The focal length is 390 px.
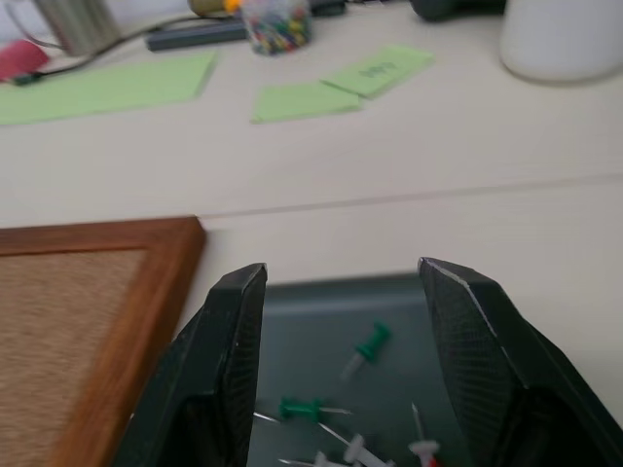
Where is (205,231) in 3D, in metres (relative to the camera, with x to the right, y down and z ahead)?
(-0.052, -0.001, 0.200)

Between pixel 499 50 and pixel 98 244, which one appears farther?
pixel 499 50

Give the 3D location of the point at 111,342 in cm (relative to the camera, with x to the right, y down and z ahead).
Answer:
(-7.4, 4.1, 14.4)

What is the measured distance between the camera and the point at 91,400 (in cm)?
12.9

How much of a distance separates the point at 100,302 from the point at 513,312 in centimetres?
15.6

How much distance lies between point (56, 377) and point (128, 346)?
29 millimetres

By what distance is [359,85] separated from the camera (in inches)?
11.46

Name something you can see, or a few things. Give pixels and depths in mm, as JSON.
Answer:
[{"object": "pushpins", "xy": [368, 344], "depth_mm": 141}]

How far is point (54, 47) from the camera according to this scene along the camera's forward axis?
1.559ft

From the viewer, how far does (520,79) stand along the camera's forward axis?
262 mm

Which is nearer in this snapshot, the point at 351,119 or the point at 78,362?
the point at 78,362

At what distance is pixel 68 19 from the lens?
43.2 centimetres

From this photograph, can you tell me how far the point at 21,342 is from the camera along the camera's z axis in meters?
0.154

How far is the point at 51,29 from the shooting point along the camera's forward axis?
444mm

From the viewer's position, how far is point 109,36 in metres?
0.463

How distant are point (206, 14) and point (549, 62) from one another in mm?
409

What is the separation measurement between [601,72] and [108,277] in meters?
0.304

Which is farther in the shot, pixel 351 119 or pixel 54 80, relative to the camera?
pixel 54 80
